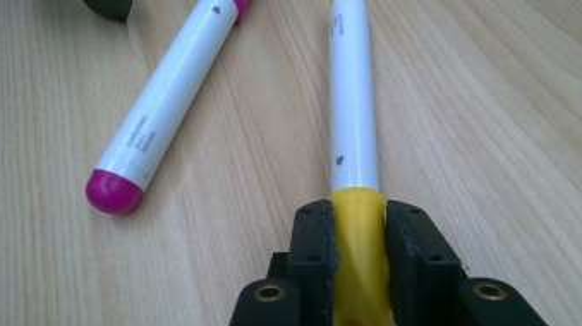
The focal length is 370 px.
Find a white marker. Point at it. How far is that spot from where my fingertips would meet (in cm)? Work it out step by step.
Where the fingertips would meet: at (356, 228), depth ≈ 11.2 cm
White marker: at (126, 167), depth ≈ 10.8 cm
Forward = object depth - fingertip depth = 10.8 - 11.2 = -0.4 cm
Right of the fingertips ≈ -6.7 cm
Down from the fingertips ≈ -1.8 cm
Total distance = √(forward² + right² + down²) = √((-0.4)² + (-6.7)² + (-1.8)²) = 6.9 cm
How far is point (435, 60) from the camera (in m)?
0.144
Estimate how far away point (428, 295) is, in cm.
6.8
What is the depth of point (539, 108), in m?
0.135
